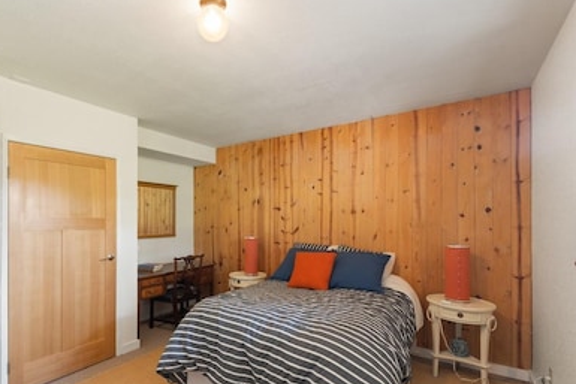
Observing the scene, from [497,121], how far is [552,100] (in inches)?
30.2

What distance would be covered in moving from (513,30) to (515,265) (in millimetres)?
1797

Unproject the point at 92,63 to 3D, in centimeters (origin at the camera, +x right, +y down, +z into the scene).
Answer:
(-132, -84, 212)

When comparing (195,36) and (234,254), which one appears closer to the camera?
(195,36)

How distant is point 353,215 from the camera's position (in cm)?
363

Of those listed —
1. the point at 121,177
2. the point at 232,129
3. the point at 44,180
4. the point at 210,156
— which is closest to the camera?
the point at 44,180

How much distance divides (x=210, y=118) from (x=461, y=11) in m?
2.24

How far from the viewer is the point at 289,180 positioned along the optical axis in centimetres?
404

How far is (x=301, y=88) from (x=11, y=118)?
7.23ft

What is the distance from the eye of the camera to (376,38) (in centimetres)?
208

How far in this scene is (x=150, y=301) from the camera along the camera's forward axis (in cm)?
390

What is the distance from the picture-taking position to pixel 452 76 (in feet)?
8.94

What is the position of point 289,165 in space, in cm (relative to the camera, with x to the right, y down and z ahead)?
(-4, -30, 406)

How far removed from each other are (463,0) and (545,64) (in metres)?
1.12

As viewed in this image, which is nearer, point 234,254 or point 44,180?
point 44,180

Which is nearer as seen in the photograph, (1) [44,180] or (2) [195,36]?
(2) [195,36]

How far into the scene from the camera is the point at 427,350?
317 cm

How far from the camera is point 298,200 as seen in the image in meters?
3.95

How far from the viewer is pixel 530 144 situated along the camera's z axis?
2.97m

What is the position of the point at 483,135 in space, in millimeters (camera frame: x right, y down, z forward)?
(1604, -454, 3163)

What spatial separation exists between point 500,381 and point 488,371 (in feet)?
0.33

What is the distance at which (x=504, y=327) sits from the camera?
2.92 metres

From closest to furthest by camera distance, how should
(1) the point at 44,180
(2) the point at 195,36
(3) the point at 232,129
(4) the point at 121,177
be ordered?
(2) the point at 195,36 → (1) the point at 44,180 → (4) the point at 121,177 → (3) the point at 232,129
